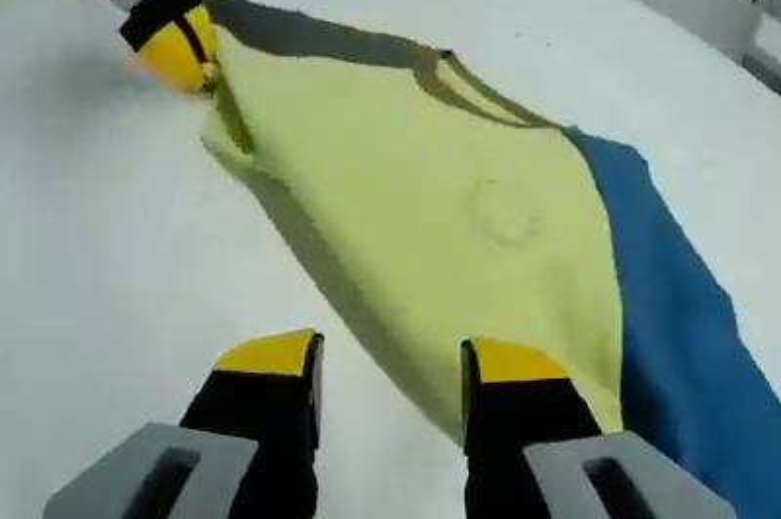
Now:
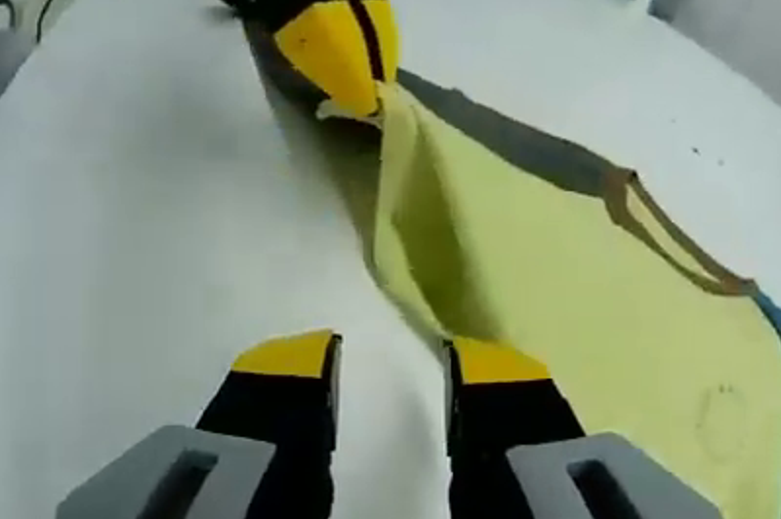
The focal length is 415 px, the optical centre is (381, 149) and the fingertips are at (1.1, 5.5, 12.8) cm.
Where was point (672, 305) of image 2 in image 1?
[477, 147]
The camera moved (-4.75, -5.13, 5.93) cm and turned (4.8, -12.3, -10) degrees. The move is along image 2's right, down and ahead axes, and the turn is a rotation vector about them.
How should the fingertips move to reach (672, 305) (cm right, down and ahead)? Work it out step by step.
Same point in image 1: (477, 147)
Lens distortion: too large to triangulate
Estimated depth ~ 16.2 cm
Right of the camera ~ 14.9 cm
Down from the camera ~ 8.0 cm
Offset = (right, down, depth) - fingertips = (14.9, 8.0, 16.2) - (1.1, 5.5, 12.8) = (13.8, 2.5, 3.4) cm
Between the fingers? no
